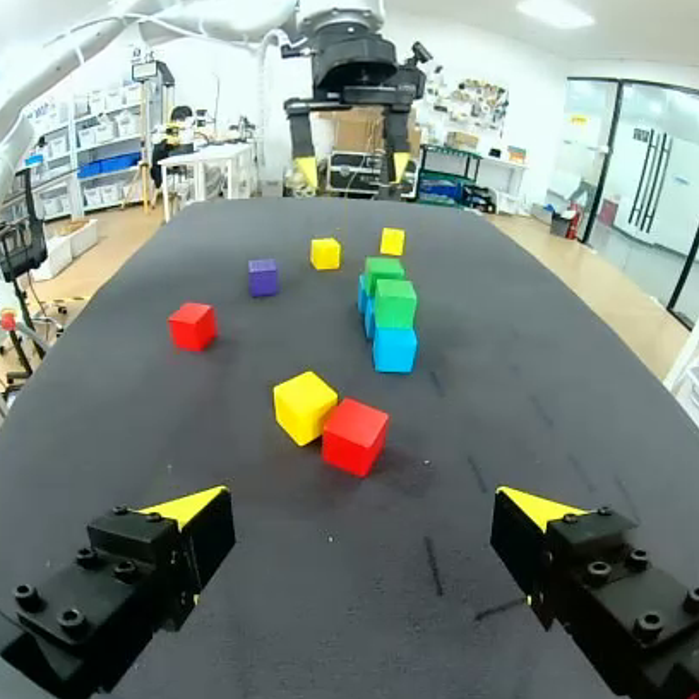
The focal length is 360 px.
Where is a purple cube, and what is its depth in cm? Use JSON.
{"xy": [259, 268], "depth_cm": 35.8}
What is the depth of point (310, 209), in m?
0.656
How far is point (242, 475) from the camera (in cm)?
20.2
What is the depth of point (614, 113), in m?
2.864
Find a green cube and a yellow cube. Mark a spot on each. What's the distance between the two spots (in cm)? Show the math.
Green cube: at (396, 300), depth ≈ 27.6 cm
Yellow cube: at (305, 400), depth ≈ 21.6 cm
Offset in the image plane ≈ 9.2 cm
Depth offset = 27.6 − 21.6 = 6.0 cm
Distance = √(offset in the image plane² + depth offset²) = √(9.2² + 6.0²) = 11.0 cm
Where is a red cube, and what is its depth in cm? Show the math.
Pixel: (355, 430)
Edges: (340, 466), (366, 406)
Size in the image = √((366 − 340)² + (466 − 406)²) = 65 px
True size ≈ 3.9 cm
Depth = focal length × true size ÷ size in the image = 360 × 3.9 ÷ 65 = 21.6 cm
